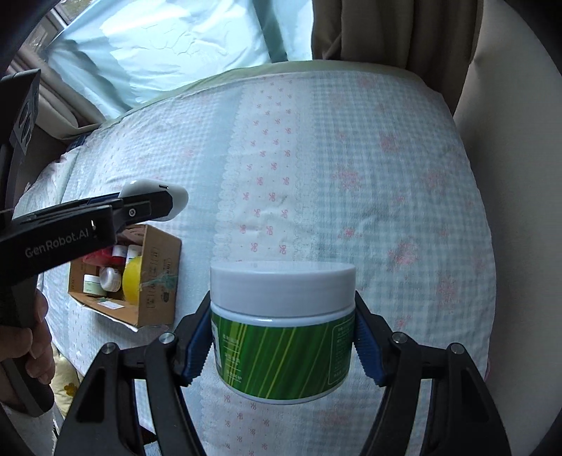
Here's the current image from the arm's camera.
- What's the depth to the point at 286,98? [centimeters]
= 43.0
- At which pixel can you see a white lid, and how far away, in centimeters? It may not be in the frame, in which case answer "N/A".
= 282,290, 7.0 centimetres
